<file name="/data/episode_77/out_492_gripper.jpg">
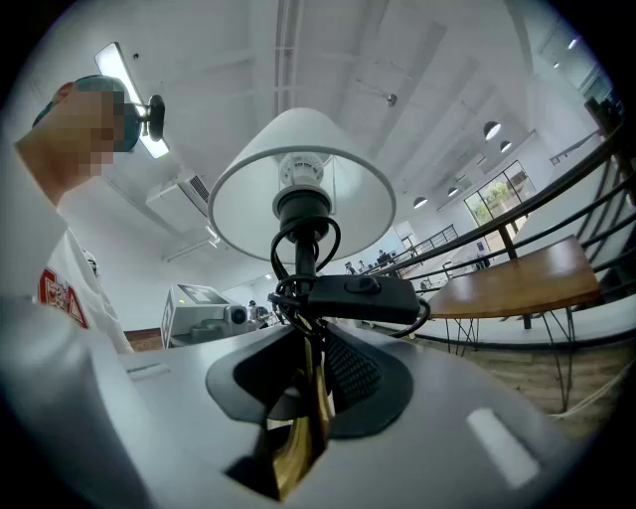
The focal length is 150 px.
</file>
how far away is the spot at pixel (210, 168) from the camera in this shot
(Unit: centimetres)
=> 199 centimetres
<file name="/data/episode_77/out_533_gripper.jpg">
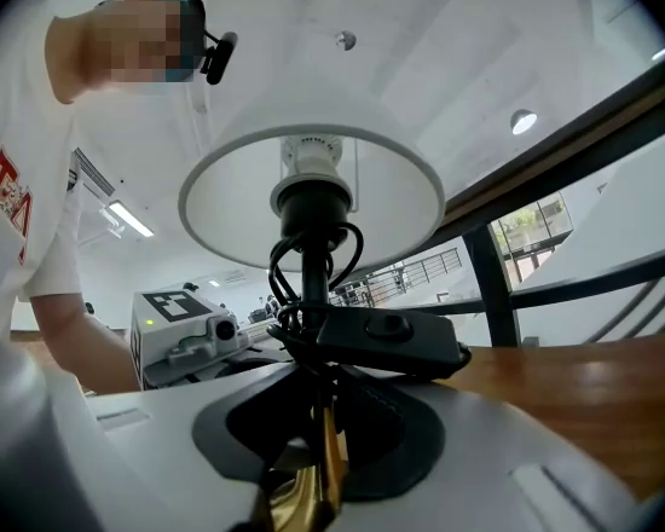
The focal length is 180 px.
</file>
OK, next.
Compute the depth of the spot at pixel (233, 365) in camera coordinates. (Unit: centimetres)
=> 14 centimetres
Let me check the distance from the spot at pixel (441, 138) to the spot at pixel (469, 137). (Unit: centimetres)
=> 75 centimetres
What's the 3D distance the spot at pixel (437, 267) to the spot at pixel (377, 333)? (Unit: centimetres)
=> 670 centimetres
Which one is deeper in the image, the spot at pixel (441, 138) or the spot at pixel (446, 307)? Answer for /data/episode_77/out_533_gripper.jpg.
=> The spot at pixel (441, 138)
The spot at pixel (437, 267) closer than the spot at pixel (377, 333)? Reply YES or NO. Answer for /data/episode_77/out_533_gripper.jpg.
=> NO
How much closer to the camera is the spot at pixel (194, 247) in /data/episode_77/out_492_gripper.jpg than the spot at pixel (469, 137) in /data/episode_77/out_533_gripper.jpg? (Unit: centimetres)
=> 54 centimetres
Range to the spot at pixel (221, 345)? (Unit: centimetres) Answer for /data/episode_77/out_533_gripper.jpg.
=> 14 centimetres
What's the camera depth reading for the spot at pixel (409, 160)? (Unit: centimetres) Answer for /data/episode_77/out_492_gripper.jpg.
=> 376 centimetres
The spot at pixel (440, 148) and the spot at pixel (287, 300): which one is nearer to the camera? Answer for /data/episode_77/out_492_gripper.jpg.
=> The spot at pixel (287, 300)
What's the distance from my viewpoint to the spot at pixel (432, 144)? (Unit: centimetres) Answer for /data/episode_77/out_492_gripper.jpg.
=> 324 centimetres
